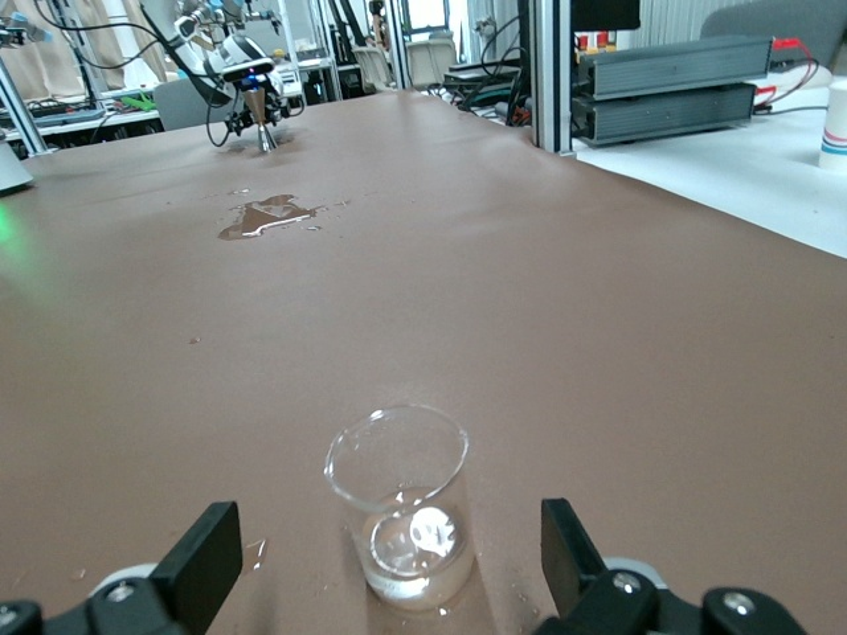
The approach depth from the fingertips to the cup located at 395,463 is about 87 millimetres.
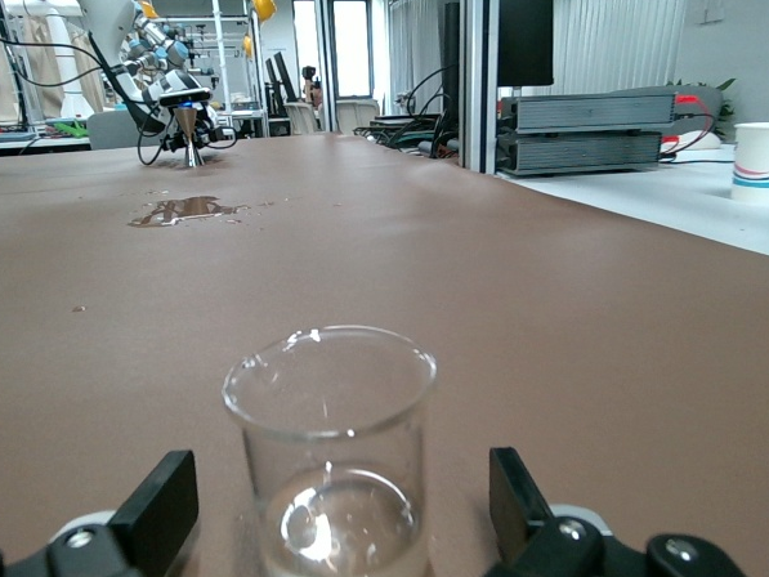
The approach depth from the fingertips to the cup located at 327,405 is about 46 millimetres.
